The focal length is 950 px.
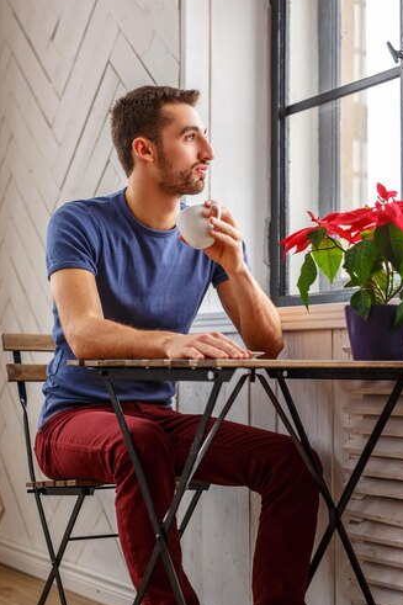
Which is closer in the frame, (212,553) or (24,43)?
(212,553)

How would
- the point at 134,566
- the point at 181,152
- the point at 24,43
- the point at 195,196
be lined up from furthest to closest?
the point at 24,43
the point at 195,196
the point at 181,152
the point at 134,566

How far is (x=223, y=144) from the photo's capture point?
112 inches

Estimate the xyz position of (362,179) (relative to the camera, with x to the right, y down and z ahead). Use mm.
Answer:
(435, -332, 2581)

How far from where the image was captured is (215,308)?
2835 mm

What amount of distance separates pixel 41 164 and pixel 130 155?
1.30 meters

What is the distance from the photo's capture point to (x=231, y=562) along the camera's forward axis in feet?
8.51

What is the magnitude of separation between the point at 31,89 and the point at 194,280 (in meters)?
1.68

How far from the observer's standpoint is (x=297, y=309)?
241 centimetres

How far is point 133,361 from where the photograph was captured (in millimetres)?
1765

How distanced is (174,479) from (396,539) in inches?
19.7

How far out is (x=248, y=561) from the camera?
8.29ft

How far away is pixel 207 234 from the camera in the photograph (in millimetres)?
2091

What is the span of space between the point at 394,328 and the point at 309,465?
13.4 inches

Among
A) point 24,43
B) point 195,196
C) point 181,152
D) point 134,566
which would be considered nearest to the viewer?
point 134,566

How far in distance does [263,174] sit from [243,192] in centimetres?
8

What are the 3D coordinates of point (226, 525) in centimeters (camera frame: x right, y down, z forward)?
(7, 62, 262)

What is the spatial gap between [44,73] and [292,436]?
2.23 m

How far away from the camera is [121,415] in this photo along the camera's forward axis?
1.88 meters

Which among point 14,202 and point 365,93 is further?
point 14,202

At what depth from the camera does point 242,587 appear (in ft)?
8.35

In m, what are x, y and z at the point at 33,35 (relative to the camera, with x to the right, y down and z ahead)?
(-0.66, -1.06, 3.80)
